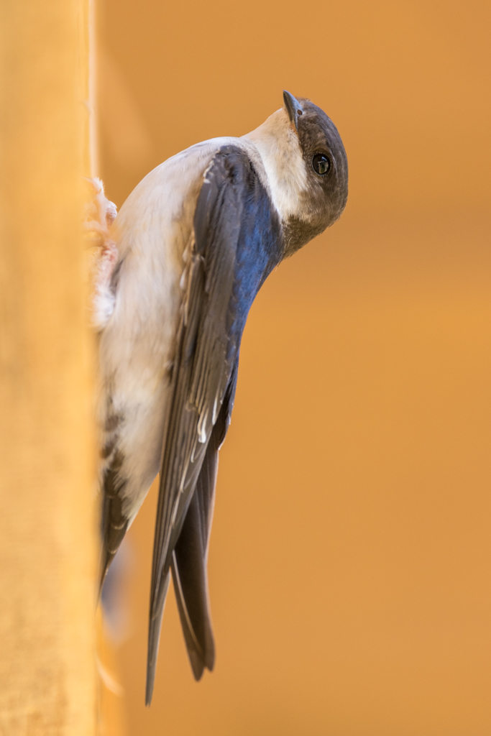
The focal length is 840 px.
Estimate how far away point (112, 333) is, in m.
0.160
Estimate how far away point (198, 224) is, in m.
0.160
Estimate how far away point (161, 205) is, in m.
0.163
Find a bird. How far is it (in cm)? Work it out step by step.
Location: (195, 333)
Opposite edges: (147, 700), (283, 90)
Apparent size = sqrt((283 - 147)^2 + (700 - 90)^2) = 625 px
Physical size: about 12.2 cm
Depth = focal length * physical size / apparent size = 840 * 12.2 / 625 = 16.4 cm
